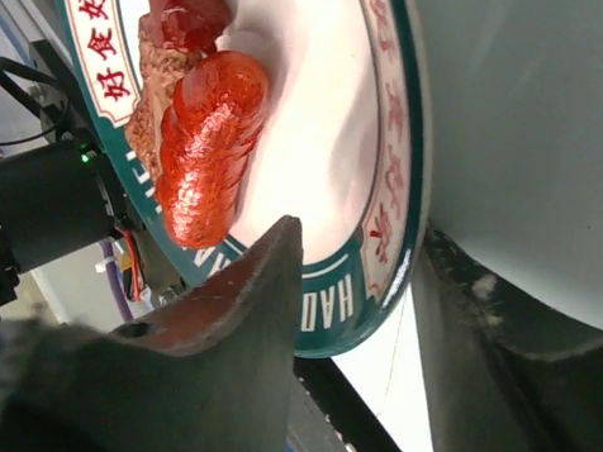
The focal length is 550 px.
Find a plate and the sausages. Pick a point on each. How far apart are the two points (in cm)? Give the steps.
Plate: at (323, 46), depth ≈ 14.1 cm
Sausages: at (210, 136), depth ≈ 15.8 cm
Offset in the image plane ≈ 4.1 cm
Depth offset = 15.8 − 14.1 = 1.7 cm
Total distance = √(offset in the image plane² + depth offset²) = √(4.1² + 1.7²) = 4.4 cm
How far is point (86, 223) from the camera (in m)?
0.29
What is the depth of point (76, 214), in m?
0.29
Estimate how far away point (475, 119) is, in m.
0.12
